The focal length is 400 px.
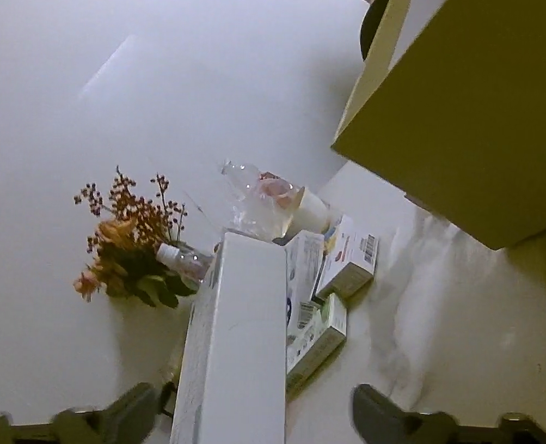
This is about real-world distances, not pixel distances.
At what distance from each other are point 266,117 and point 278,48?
0.279m

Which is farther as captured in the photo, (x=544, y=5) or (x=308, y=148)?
(x=308, y=148)

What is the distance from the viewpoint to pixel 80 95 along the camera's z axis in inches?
35.83

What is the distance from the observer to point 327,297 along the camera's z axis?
42.3cm

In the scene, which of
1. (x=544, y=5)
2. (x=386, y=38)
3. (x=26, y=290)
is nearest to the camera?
(x=544, y=5)

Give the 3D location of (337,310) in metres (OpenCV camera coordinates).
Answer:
(0.065, 0.086, 0.396)

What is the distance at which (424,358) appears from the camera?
0.245 meters

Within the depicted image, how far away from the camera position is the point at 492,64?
0.129 metres

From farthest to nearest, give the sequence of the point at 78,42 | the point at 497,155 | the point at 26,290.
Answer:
1. the point at 78,42
2. the point at 26,290
3. the point at 497,155

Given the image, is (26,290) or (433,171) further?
(26,290)

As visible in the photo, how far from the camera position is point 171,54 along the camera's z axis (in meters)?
1.034

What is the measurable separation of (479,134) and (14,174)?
36.25 inches

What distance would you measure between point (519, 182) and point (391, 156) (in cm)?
6.5

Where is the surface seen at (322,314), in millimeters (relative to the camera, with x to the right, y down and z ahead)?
(51, 92, 404)

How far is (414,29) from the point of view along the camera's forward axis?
11.30 inches

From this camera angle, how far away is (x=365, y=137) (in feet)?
0.634

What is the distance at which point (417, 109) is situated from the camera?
16.5 centimetres

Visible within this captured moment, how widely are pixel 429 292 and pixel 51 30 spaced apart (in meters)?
1.183

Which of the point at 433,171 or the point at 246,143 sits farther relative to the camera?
the point at 246,143

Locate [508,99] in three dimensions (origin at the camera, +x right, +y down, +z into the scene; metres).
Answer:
(0.092, -0.052, 0.137)

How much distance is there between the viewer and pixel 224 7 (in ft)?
3.825

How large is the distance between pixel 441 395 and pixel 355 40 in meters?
1.310

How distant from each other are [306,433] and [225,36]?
1.089 meters
